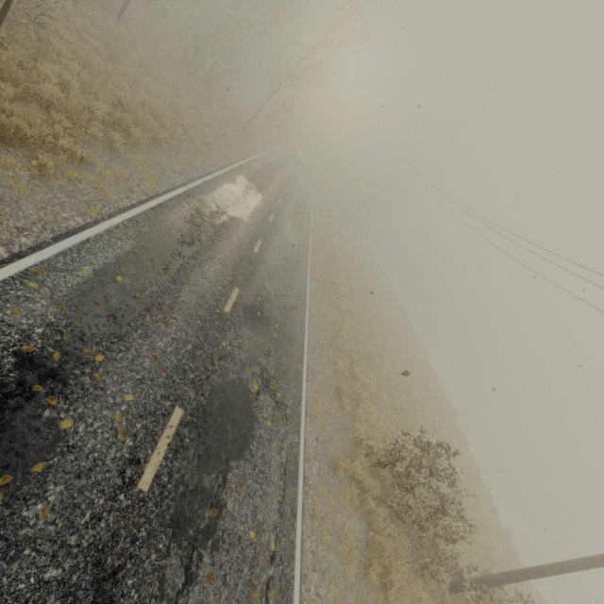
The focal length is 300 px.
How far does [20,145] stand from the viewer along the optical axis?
22.6 ft

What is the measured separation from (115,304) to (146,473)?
10.7ft

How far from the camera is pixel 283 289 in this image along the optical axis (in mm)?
13297

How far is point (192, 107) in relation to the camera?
18047 mm

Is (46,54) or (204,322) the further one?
(46,54)

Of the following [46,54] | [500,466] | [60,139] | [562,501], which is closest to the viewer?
[60,139]

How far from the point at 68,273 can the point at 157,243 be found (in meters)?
2.80

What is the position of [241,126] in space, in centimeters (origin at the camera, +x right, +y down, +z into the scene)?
(-565, -1625, 2803)

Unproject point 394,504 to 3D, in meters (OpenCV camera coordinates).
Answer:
(2.97, 6.53, 9.73)

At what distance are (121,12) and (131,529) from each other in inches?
976

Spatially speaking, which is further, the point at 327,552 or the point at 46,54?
the point at 46,54

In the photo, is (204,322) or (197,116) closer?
(204,322)

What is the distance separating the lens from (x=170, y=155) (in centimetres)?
1264

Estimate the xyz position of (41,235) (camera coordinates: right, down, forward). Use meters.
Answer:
(-5.12, -1.31, 5.95)

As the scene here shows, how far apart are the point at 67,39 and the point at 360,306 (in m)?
20.4

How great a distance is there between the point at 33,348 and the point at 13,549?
98.7 inches

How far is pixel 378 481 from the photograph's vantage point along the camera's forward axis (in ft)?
32.6

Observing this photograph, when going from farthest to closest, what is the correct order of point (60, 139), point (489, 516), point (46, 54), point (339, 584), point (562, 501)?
point (562, 501), point (489, 516), point (46, 54), point (60, 139), point (339, 584)

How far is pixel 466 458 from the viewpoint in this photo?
21531 millimetres

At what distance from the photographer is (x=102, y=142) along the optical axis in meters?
9.50

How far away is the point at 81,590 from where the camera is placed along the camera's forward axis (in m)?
3.45
